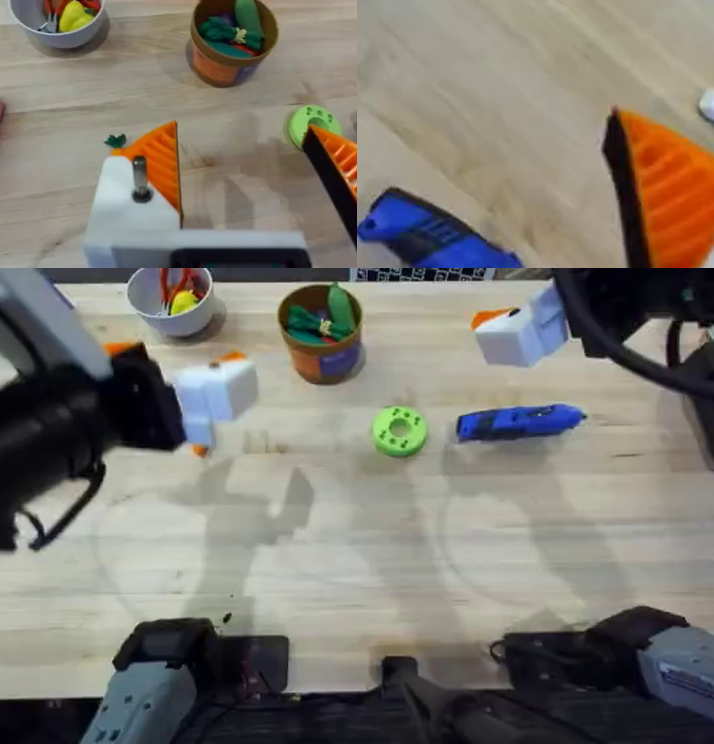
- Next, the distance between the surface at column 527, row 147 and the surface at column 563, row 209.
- roughly 0.058 m
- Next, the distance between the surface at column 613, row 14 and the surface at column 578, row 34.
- roughly 0.045 m
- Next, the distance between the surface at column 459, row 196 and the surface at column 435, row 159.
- roughly 0.034 m
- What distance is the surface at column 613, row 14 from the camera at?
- roughly 0.582 m
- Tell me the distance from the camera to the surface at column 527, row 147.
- roughly 0.515 m
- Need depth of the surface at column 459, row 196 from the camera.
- roughly 0.482 m
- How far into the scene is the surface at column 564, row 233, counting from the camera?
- roughly 0.512 m
